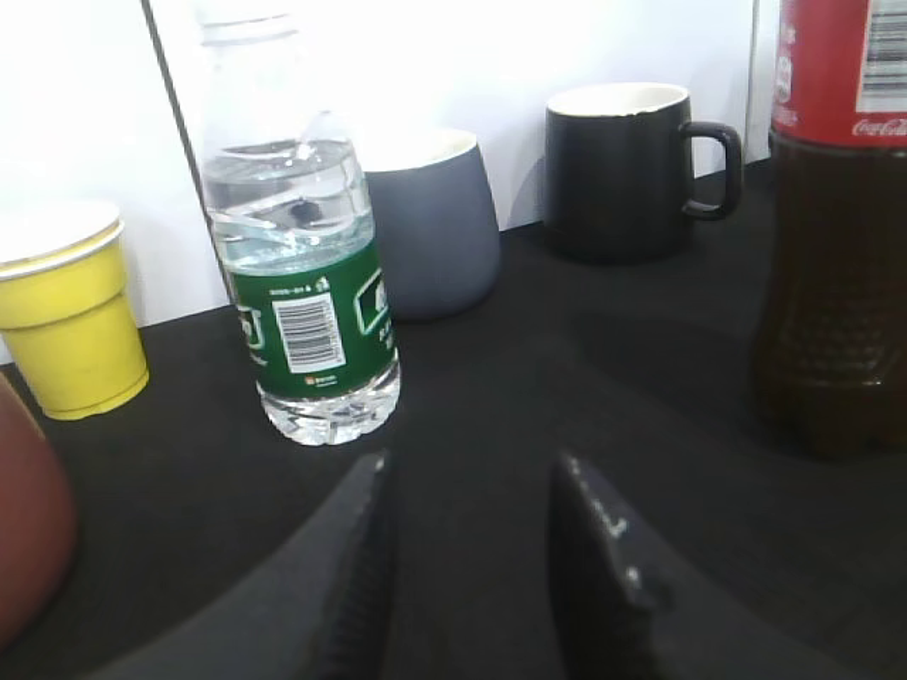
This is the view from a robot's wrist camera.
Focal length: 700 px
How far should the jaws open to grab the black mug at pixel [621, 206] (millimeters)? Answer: 107 mm
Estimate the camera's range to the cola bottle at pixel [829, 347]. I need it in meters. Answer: 0.226 m
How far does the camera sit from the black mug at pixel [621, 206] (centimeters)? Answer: 38.9 cm
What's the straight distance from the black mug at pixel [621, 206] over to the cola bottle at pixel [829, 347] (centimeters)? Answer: 18.0 cm
